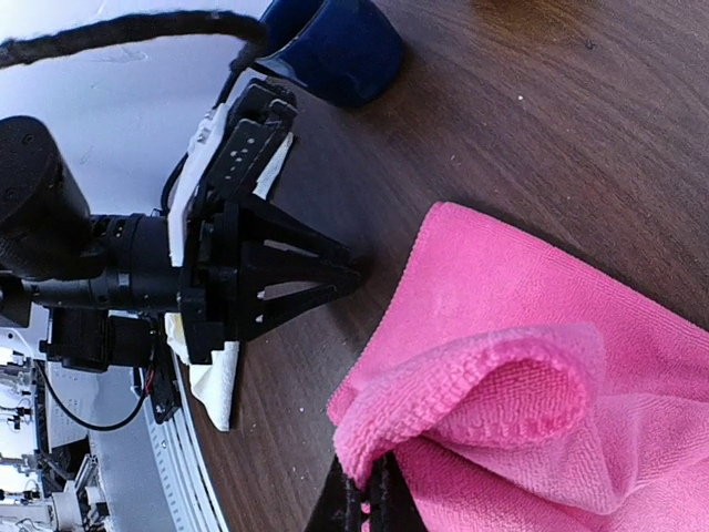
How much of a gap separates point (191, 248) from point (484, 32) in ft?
0.763

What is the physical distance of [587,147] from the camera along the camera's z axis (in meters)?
0.165

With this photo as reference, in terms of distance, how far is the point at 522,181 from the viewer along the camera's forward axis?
18.6 centimetres

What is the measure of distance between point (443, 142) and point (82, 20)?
1.388 ft

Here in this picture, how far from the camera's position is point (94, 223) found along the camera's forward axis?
0.567ft

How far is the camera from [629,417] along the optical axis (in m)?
0.119

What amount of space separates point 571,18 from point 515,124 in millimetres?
89

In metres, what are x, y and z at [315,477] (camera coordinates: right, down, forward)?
(-0.031, 0.149, 0.234)

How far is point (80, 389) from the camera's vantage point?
1.843 feet

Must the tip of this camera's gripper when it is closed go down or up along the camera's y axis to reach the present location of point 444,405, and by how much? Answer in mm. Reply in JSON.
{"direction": "up", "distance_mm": 20}

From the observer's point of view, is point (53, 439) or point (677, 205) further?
point (53, 439)

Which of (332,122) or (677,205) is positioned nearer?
(677,205)

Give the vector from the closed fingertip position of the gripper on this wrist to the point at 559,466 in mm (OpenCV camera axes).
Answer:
(78, 26, 27)

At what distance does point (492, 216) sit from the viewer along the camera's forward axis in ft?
0.637

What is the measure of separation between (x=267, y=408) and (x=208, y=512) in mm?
167

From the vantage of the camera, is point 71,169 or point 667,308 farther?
point 71,169

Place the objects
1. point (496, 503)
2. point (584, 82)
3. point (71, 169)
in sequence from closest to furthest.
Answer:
point (496, 503) < point (584, 82) < point (71, 169)

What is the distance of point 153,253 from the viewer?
0.585 feet

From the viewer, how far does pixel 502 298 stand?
0.592 feet

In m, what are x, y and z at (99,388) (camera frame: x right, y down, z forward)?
(-0.512, 0.244, 0.587)

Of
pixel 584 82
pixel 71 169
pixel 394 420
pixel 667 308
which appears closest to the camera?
pixel 394 420

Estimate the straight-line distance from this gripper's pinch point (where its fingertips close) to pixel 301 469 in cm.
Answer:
18.3

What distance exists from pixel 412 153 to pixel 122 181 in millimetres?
456

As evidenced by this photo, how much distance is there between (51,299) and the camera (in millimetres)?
163

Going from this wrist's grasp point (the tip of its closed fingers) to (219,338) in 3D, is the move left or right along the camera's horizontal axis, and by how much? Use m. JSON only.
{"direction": "left", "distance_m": 0.072}

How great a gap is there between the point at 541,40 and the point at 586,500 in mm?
250

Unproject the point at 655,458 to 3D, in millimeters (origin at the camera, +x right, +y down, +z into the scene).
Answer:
(121, 79, 106)
